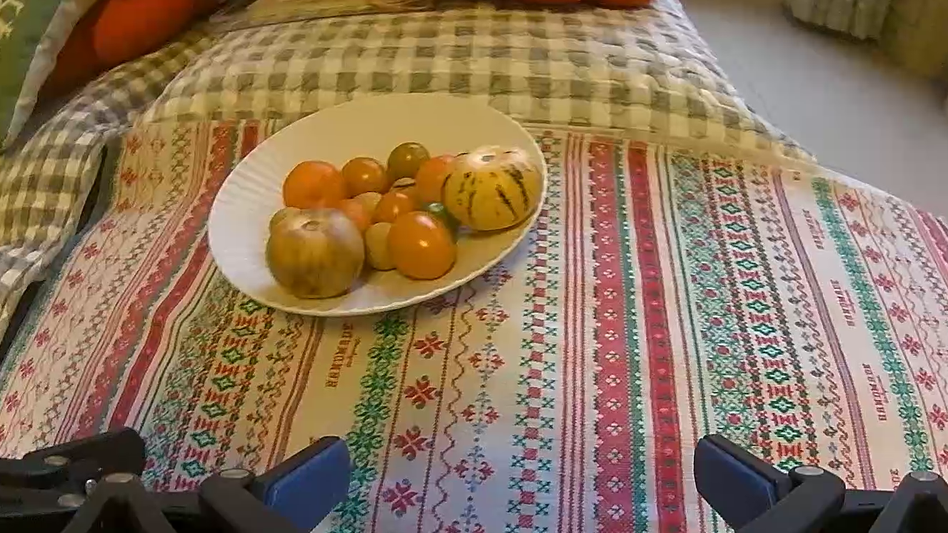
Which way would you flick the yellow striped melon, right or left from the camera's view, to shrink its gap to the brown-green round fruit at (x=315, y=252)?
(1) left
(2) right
(1) left
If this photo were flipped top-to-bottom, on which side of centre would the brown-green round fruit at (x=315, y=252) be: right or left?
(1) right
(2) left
(2) left
